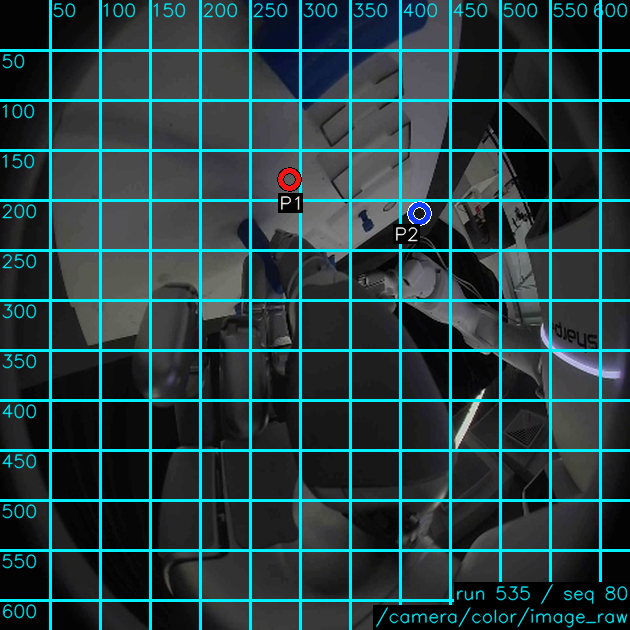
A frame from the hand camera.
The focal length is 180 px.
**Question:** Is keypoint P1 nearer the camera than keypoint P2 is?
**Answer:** yes

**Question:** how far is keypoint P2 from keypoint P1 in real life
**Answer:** 13.8 in

